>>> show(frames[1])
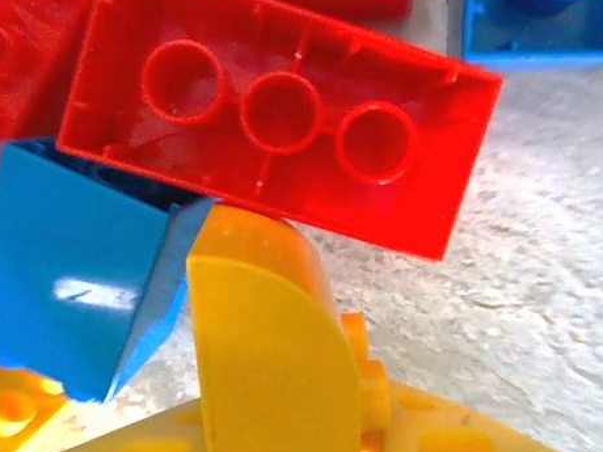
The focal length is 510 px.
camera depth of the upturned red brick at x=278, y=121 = 7.4 centimetres.
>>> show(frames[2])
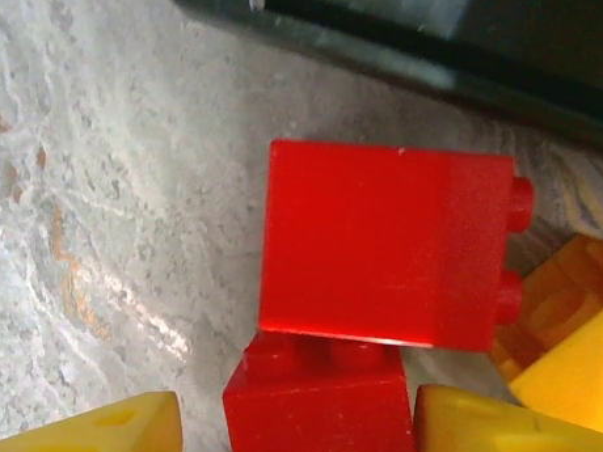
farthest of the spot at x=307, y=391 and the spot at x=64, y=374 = The spot at x=64, y=374.
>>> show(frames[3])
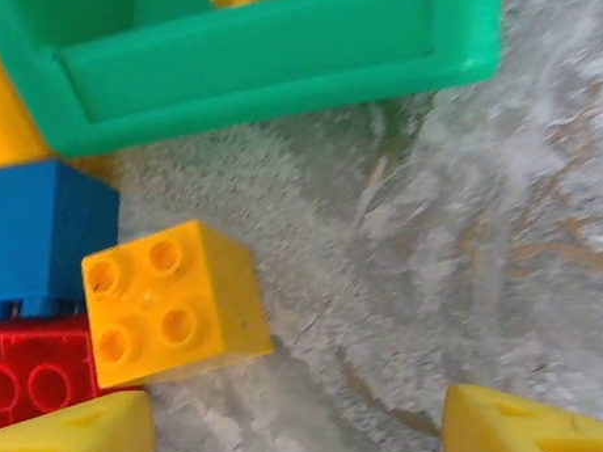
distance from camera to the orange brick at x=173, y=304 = 11.1 centimetres.
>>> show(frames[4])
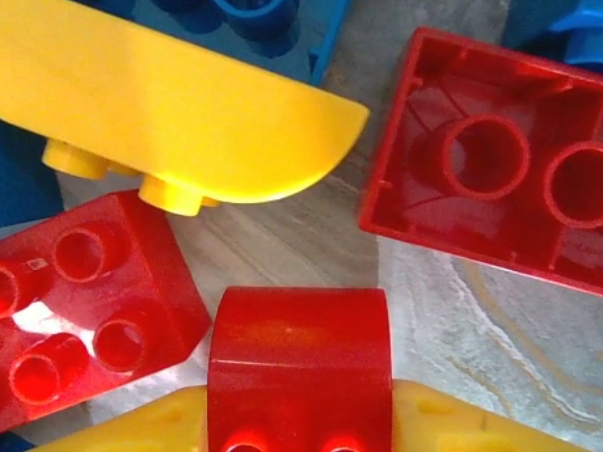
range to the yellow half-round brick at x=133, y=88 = 6.9 centimetres.
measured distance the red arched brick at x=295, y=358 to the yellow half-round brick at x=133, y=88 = 4.8 centimetres.
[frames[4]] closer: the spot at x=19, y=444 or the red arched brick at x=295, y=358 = The red arched brick at x=295, y=358.
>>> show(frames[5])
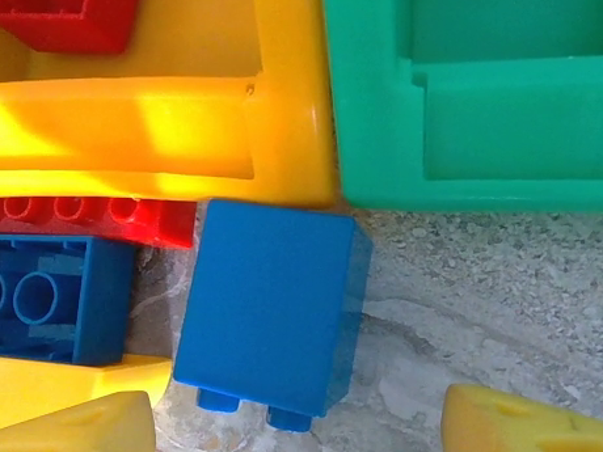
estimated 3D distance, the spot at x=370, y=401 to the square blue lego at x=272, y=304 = 4.1 centimetres.
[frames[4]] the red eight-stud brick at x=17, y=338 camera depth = 8.8 centimetres.
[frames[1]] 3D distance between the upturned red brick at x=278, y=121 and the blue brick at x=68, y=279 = 4.5 centimetres.
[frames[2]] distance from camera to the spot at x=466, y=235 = 8.1 centimetres.
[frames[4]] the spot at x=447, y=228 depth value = 9.6 centimetres.
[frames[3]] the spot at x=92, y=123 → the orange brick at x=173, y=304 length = 5.7 centimetres.
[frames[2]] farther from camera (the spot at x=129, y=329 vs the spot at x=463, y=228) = The spot at x=129, y=329.
